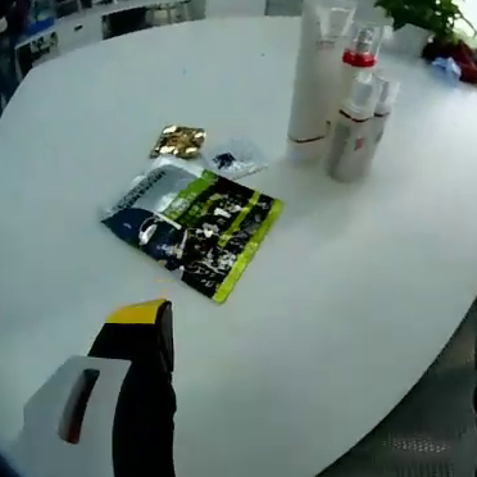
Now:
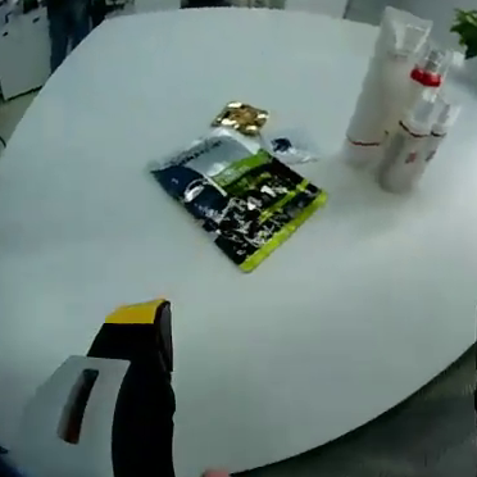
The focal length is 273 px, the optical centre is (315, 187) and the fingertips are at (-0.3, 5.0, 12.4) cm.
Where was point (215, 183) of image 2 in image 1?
[167, 218]
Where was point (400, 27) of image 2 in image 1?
[324, 12]
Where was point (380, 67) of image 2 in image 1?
[309, 58]
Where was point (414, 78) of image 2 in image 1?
[347, 62]
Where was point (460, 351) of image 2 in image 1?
[456, 326]
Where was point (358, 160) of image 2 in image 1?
[305, 159]
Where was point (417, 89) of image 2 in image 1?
[351, 72]
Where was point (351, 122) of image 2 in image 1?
[291, 120]
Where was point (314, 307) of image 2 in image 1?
[299, 321]
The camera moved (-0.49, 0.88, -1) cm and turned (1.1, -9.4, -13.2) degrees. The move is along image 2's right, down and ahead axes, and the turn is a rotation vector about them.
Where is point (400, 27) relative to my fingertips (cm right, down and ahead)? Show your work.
Same point in image 1: (324, 12)
Lens distortion: too large to triangulate
Depth ≈ 21.0 cm
Right of the camera ≈ 7.8 cm
Down from the camera ≈ -14.7 cm
Offset = (right, down, depth) - fingertips = (7.8, -14.7, 21.0) - (-0.3, 5.0, 12.4) = (8.1, -19.7, 8.6) cm
Would closing now pinch that exact spot? no
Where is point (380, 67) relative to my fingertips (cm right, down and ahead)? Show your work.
Same point in image 1: (309, 58)
Lens distortion: too large to triangulate
Depth ≈ 23.8 cm
Right of the camera ≈ 6.2 cm
Down from the camera ≈ -11.5 cm
Offset = (right, down, depth) - fingertips = (6.2, -11.5, 23.8) - (-0.3, 5.0, 12.4) = (6.5, -16.5, 11.4) cm
Would closing now pinch that exact spot? no
